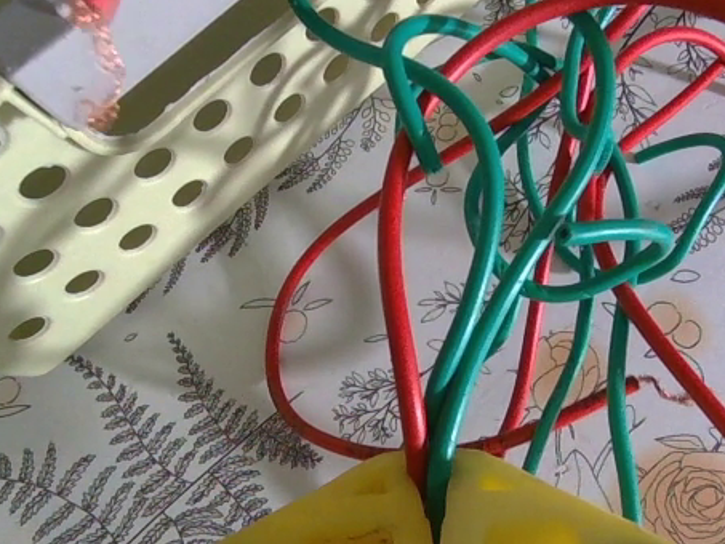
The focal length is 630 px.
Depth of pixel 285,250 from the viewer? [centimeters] 16.0cm
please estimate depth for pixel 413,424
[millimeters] 80mm
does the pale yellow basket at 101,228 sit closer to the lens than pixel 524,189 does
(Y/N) Y
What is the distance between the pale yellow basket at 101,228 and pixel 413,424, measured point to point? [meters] 0.078m
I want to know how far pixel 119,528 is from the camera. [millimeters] 148mm
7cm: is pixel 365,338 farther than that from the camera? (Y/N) Y
